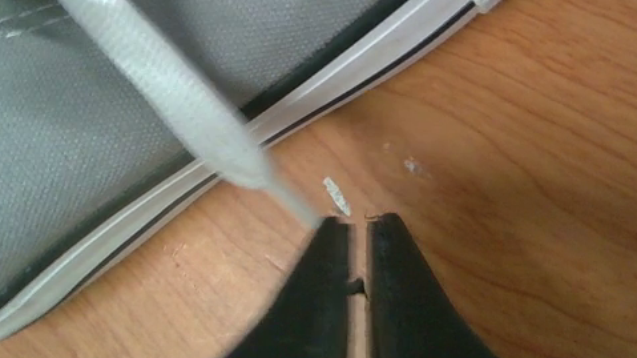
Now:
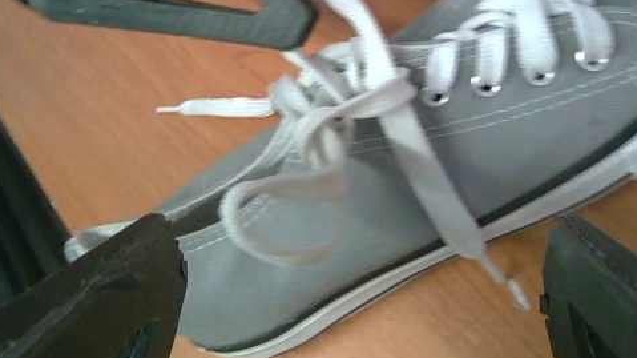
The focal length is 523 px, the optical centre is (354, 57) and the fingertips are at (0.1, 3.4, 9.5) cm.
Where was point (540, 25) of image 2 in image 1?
out of view
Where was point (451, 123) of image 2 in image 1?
out of view
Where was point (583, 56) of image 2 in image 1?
out of view
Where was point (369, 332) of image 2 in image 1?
[151, 273]
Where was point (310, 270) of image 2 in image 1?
out of view
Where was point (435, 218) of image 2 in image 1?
[168, 118]
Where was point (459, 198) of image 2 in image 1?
[204, 81]
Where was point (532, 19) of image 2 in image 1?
out of view
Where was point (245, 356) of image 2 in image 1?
out of view
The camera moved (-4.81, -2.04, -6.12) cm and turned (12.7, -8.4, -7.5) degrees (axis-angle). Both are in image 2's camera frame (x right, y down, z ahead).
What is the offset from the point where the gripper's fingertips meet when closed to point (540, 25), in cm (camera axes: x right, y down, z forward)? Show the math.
Same point in image 1: out of view, so can't triangulate
Depth by eye: about 15.8 cm
Right of the camera = (x - centre x) * depth / focal length = (540 - 354) * 15.8 / 523 = 5.6 cm
Down from the camera = (y - centre y) * depth / focal length = (25 - 57) * 15.8 / 523 = -1.0 cm
Offset = (right, down, depth) - fingertips = (5.6, -1.0, 15.8) - (0.1, 3.4, 9.5) = (5.5, -4.4, 6.3) cm
Between the fingers? no
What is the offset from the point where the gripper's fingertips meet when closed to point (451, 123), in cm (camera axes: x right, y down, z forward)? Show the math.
Same point in image 1: out of view, so can't triangulate
Depth by eye: about 16.6 cm
Right of the camera = (x - centre x) * depth / focal length = (451 - 354) * 16.6 / 523 = 3.1 cm
Down from the camera = (y - centre y) * depth / focal length = (123 - 57) * 16.6 / 523 = 2.1 cm
Offset = (right, down, depth) - fingertips = (3.1, 2.1, 16.6) - (0.1, 3.4, 9.5) = (3.0, -1.3, 7.1) cm
Between the fingers? no
